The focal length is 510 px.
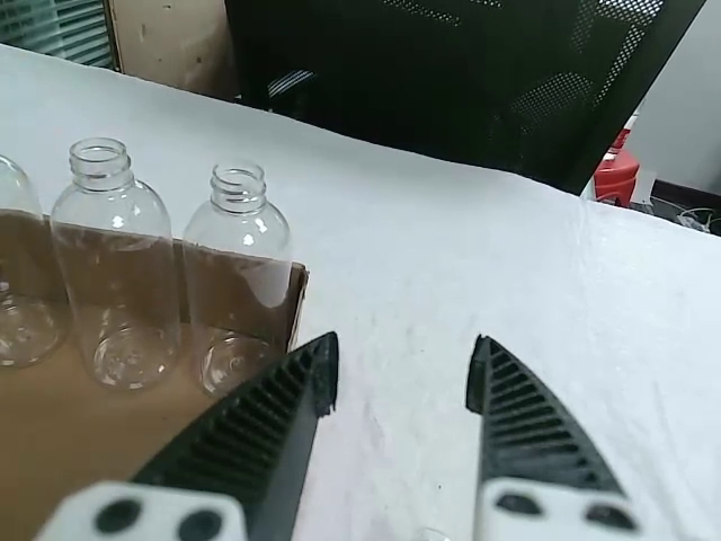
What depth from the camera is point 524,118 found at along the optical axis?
20.70 inches

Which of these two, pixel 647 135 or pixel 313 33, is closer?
pixel 313 33

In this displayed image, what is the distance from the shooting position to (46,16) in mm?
857

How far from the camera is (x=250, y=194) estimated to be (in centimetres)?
18.1

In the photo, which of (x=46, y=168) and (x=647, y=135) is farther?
(x=647, y=135)

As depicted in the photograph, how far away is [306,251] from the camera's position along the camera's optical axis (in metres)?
0.326

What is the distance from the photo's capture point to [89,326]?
22.2 cm

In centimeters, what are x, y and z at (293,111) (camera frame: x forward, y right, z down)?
(62.8, -9.7, -19.7)

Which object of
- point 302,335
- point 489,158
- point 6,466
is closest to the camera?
point 6,466

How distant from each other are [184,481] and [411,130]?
21.20 inches

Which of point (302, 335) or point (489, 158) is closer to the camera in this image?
point (302, 335)

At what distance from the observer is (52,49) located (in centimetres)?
89.1

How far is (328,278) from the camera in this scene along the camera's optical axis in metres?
0.310

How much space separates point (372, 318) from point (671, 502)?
0.554 ft

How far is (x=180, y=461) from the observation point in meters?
0.085

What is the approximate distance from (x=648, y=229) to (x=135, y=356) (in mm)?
383

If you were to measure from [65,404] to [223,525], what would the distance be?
0.625 ft

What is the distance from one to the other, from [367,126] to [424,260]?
12.07 inches

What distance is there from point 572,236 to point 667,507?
208 mm

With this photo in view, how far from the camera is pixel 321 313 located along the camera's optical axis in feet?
0.942

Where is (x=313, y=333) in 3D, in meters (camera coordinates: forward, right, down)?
(0.276, -0.032, 0.034)

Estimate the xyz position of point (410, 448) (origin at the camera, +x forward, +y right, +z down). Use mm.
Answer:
(233, 18, 81)

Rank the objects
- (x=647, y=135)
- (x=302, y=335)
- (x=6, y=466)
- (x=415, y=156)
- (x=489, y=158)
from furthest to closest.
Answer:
(x=647, y=135) → (x=489, y=158) → (x=415, y=156) → (x=302, y=335) → (x=6, y=466)
